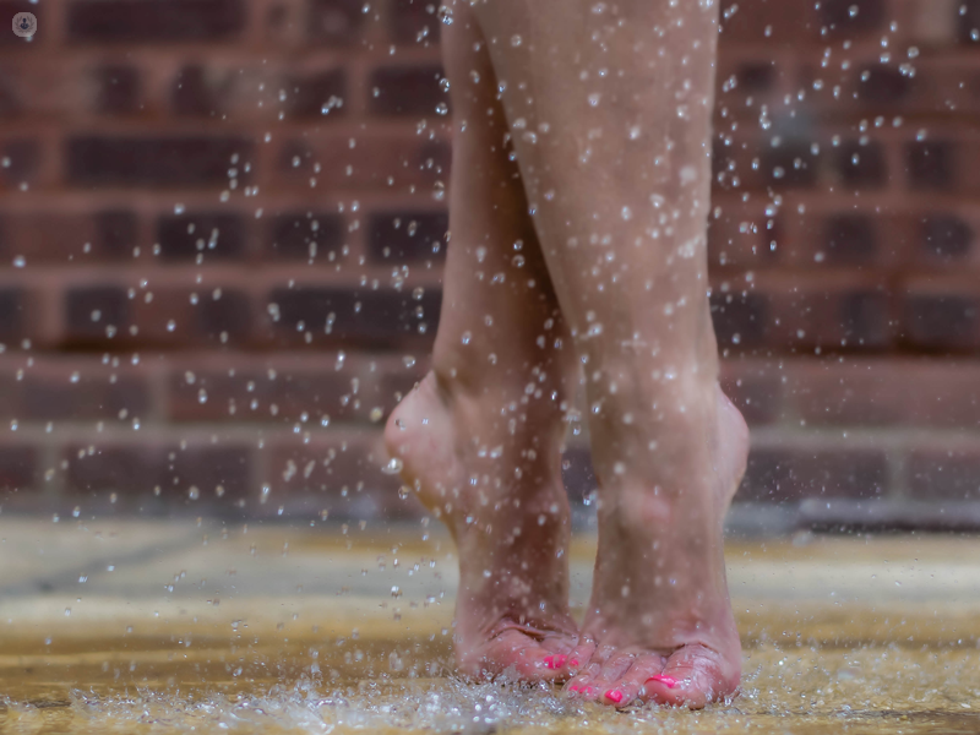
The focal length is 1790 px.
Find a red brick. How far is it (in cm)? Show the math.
Position in the image: (271, 392)
Edges: (168, 395), (374, 392)
Apparent span = √((374 - 168)² + (395 - 392)²) = 206 px
Physical span ≈ 20.5 cm
Distance = focal length · physical span / apparent span = 1790 · 20.5 / 206 = 178.1 cm
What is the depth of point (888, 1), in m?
1.782
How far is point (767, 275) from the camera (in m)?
1.768
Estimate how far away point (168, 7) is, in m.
1.811
